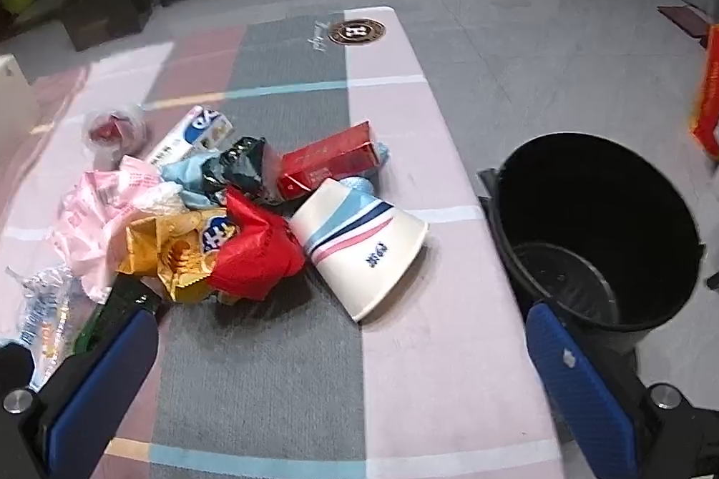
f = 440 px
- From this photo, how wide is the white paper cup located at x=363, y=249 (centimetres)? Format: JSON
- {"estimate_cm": 8.6}
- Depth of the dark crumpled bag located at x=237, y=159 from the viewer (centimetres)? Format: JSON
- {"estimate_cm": 33.4}
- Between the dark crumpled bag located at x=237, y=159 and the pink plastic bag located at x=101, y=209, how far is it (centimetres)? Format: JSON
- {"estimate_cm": 12.6}
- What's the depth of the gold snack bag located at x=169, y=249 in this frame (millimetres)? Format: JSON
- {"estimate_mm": 287}
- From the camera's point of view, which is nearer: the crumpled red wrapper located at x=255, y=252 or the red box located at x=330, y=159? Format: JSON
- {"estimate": "crumpled red wrapper"}
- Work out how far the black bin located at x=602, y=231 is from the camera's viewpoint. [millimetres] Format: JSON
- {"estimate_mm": 441}
